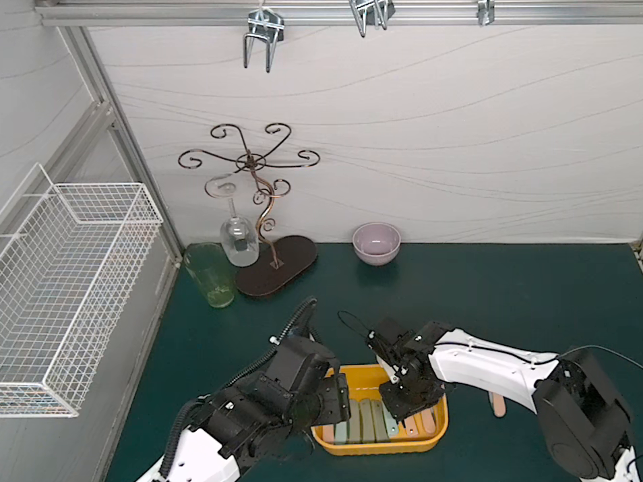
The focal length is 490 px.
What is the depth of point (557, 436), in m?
0.55
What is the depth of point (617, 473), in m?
0.57
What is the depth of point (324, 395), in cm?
68.5
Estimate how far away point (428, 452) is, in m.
0.90
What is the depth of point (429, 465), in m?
0.90
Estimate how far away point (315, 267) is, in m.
1.21
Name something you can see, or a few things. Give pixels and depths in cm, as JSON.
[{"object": "bronze scroll cup stand", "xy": [279, 267], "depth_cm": 117.9}]
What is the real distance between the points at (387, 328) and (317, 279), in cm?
46.6
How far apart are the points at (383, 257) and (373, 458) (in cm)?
45.8
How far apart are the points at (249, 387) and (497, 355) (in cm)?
30.9
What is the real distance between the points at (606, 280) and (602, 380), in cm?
68.9
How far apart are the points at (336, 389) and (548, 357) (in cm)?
28.6
